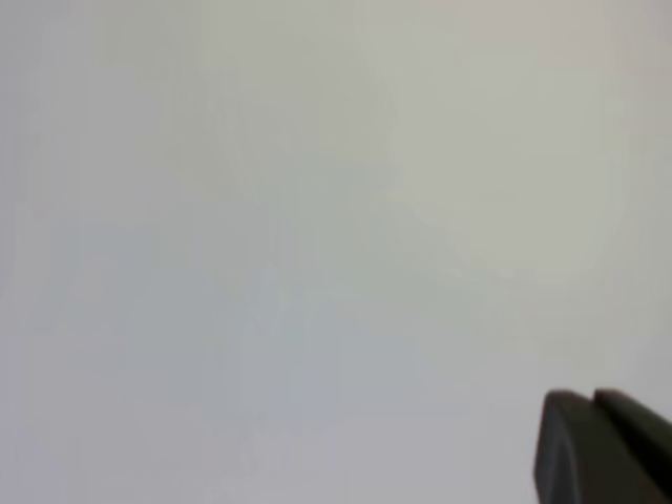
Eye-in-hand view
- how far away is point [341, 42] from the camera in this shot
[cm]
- I'd estimate 54.1 centimetres.
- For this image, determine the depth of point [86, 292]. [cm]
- Point [86, 292] sits about 55.1 centimetres away.
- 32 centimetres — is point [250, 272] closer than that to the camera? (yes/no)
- no
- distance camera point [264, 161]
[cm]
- It's about 54.8 centimetres away.
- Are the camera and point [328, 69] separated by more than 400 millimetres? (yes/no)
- yes
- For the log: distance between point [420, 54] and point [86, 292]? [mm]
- Roughly 351 millimetres.
